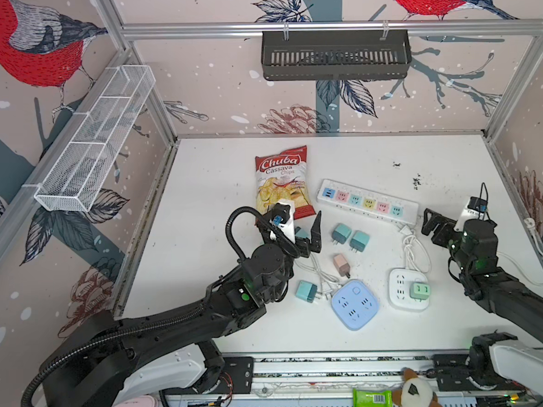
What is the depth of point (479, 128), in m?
1.270
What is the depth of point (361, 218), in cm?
99.8
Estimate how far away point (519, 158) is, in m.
1.110
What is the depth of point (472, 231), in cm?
67.9
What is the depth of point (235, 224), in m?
0.546
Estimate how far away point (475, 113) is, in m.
1.216
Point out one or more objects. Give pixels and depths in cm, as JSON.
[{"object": "white coiled cable", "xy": [327, 282], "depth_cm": 85.8}, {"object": "white power cable", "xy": [530, 222], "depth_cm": 102.0}]
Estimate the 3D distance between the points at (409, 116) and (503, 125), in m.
0.334
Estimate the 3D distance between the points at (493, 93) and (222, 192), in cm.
97.1
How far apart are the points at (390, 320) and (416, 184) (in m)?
0.441
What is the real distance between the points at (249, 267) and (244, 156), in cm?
64.6
